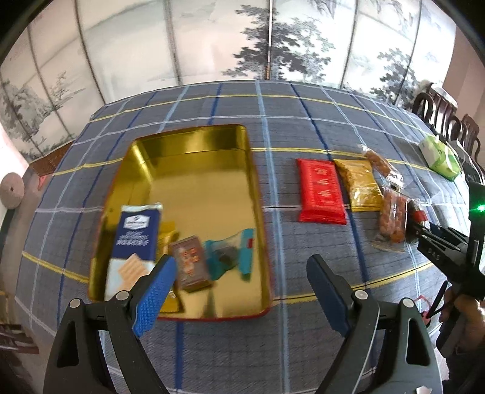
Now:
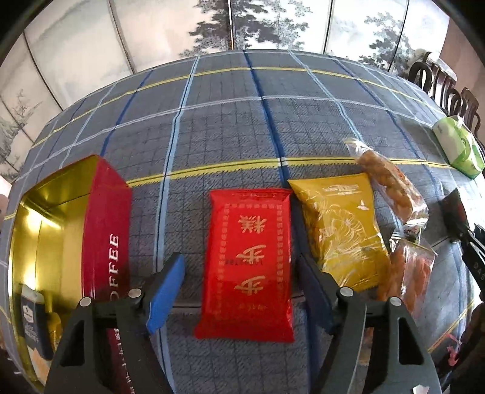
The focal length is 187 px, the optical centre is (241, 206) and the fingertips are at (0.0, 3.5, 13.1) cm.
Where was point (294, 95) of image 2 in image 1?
[328, 119]
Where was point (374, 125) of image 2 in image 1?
[375, 141]
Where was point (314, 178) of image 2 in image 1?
[344, 159]
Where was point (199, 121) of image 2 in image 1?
[278, 125]
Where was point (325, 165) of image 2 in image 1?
[348, 156]
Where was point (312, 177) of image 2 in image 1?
[342, 159]
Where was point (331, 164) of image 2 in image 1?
[350, 156]
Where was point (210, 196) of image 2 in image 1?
[297, 160]
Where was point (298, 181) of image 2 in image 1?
[337, 159]
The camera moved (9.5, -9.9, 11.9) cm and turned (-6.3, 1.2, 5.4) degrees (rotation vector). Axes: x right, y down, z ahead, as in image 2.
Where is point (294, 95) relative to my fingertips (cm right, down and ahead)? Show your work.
In image 1: (328, 119)
Lens distortion: too large to triangulate
Estimated depth ≈ 21.1 cm
Right of the camera ≈ 7.0 cm
Down from the camera ≈ -14.7 cm
Offset = (right, down, depth) - fingertips = (7.0, -14.7, 21.1) - (0.0, 3.5, 13.1) = (7.0, -18.2, 8.0) cm
If I closed now, would that point be between the fingertips? no
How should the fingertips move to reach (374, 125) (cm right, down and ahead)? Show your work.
In image 1: (375, 141)
Lens distortion: too large to triangulate
Estimated depth ≈ 18.7 cm
Right of the camera ≈ 17.9 cm
Down from the camera ≈ -10.9 cm
Offset = (right, down, depth) - fingertips = (17.9, -10.9, 18.7) - (0.0, 3.5, 13.1) = (17.9, -14.4, 5.6) cm
If I closed now, would that point be between the fingertips? no
